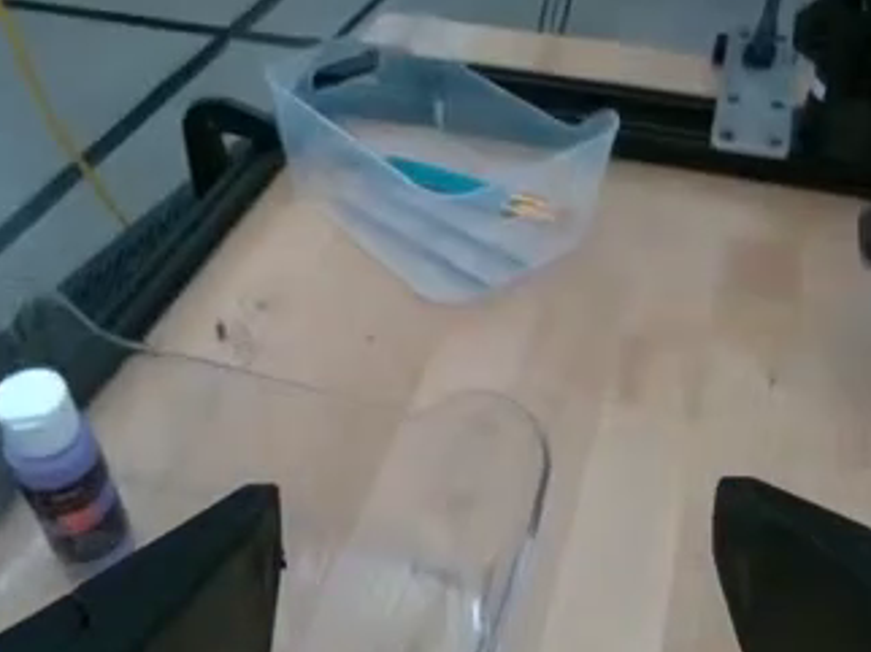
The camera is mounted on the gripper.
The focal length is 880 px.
[request] Which half of a mirrored copy of this photo contains the purple paint bottle located at (58, 463), right or left?
[reply] right
[request] Would you agree or disagree that, from the camera's view, the purple paint bottle located at (58, 463) is not on the gripper's left?
[reply] disagree
